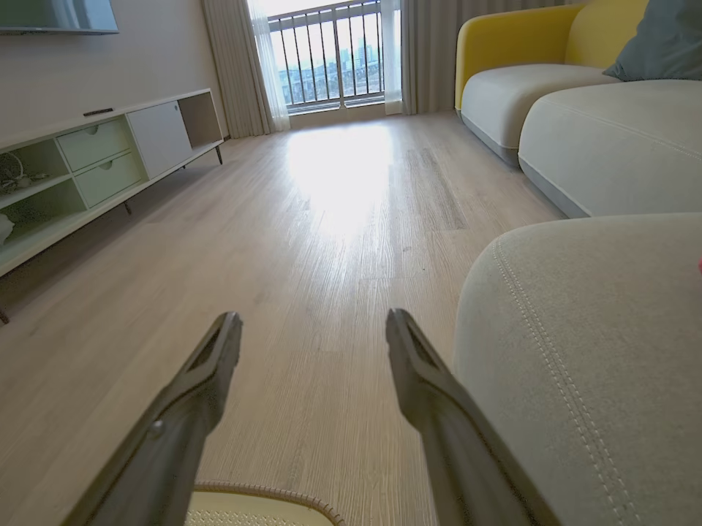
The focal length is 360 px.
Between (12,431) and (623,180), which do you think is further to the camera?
(623,180)

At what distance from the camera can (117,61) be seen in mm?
1945

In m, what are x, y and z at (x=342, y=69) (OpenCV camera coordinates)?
(-0.081, -1.797, 3.391)

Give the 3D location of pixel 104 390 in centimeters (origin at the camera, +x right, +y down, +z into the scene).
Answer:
(-55.5, 29.0, 76.3)

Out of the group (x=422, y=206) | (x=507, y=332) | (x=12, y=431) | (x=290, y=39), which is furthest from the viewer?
(x=290, y=39)

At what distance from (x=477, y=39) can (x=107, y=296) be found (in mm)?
2612

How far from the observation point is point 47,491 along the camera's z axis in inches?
22.44

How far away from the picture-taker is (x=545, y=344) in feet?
1.100

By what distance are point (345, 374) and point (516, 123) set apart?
1383 mm

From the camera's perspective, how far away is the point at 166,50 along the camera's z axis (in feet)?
7.984

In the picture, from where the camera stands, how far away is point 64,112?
157.5 centimetres

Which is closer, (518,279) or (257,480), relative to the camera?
(518,279)

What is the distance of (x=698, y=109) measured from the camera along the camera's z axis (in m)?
0.873

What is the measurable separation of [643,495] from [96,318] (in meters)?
1.210

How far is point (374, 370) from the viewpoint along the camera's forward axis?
2.473 ft

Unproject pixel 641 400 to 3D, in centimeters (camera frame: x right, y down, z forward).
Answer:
(19.0, 9.1, 25.6)

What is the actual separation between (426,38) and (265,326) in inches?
125.05

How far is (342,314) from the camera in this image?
0.921m

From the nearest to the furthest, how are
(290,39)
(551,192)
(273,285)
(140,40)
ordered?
(273,285), (551,192), (140,40), (290,39)

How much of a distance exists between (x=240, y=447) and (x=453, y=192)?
1.277 metres

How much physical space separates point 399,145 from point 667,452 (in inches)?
91.59

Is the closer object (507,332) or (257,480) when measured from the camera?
(507,332)

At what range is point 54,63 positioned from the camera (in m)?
1.520
